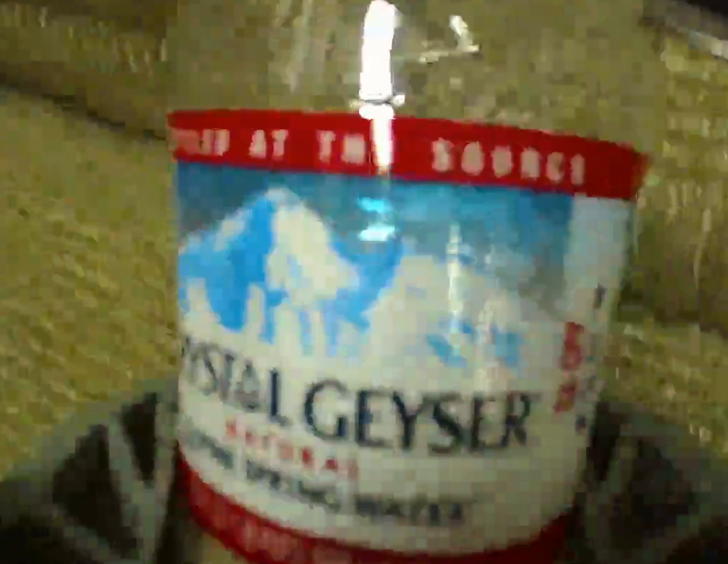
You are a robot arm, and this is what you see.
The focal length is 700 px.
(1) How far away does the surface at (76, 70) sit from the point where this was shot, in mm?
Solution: The surface at (76, 70) sits about 259 millimetres away.
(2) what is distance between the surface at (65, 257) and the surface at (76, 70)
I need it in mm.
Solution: It comes to 74 millimetres.
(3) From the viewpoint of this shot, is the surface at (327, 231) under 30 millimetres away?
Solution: Nope.
